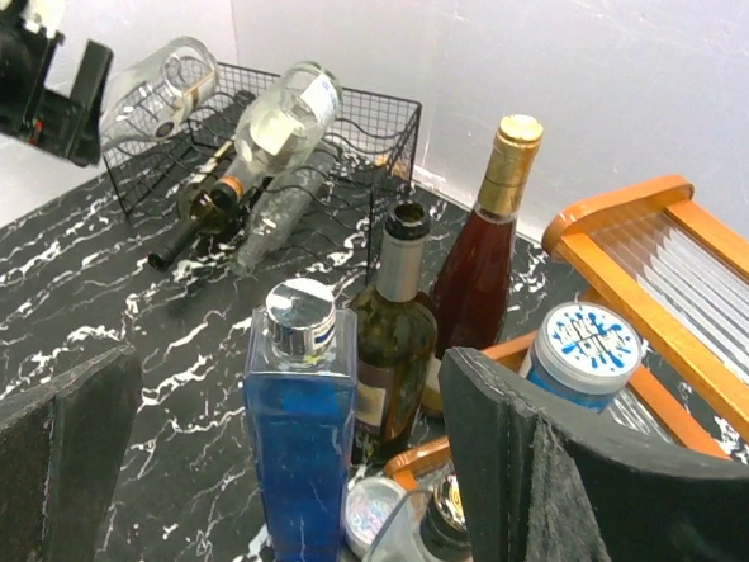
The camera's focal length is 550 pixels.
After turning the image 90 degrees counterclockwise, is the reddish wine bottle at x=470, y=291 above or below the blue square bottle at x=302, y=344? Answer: above
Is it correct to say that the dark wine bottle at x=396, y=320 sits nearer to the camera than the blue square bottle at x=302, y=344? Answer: no
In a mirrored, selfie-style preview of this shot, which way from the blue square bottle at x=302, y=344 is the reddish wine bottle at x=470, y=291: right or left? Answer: left
